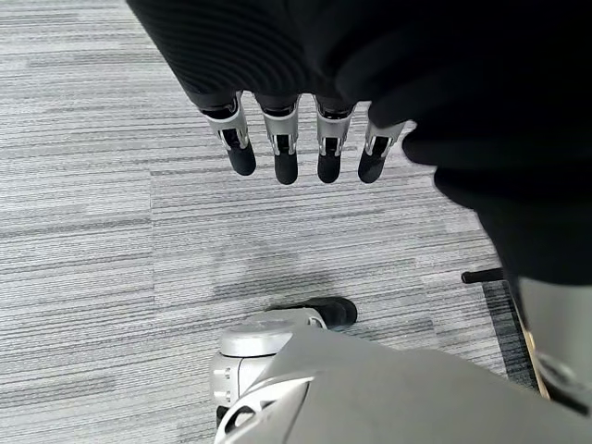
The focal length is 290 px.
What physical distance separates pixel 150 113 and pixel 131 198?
0.615 ft

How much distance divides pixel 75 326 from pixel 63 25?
0.63 m

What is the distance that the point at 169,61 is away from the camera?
7.9cm

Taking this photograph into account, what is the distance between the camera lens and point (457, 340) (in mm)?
583

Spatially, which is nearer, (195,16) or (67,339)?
(195,16)

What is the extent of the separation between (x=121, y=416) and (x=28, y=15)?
0.83m

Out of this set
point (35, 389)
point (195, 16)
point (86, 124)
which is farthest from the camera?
point (86, 124)

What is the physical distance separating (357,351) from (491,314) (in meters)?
0.56

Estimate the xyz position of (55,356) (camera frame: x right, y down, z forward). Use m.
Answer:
(-0.406, 0.194, 0.476)

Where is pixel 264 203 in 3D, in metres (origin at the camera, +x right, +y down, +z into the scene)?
(-0.078, -0.073, 0.588)

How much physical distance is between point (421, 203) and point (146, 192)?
0.57 m

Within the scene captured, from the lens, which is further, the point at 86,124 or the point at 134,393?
the point at 86,124

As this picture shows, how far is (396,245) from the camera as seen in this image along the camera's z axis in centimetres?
61.1

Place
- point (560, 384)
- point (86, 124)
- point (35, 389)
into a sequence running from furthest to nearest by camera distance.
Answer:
point (86, 124)
point (35, 389)
point (560, 384)

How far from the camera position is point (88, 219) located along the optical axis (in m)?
0.53

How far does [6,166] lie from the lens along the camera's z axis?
53.0cm

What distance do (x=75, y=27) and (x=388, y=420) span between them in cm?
89.3

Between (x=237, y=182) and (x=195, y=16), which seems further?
(x=237, y=182)

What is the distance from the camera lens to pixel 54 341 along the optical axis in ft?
1.58

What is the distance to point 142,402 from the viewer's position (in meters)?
0.48

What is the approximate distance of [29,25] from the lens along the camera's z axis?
599mm

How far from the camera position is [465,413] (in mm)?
96

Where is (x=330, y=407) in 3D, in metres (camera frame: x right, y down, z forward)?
(0.011, 0.065, 0.113)
